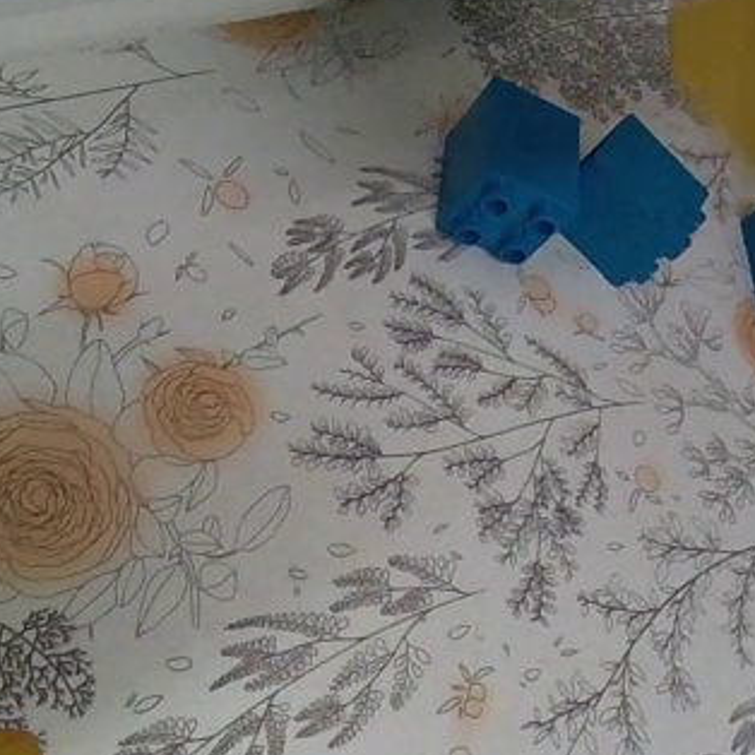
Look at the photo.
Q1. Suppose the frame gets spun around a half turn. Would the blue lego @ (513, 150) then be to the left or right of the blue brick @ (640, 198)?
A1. Right.

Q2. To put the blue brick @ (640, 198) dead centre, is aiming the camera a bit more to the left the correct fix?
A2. No.

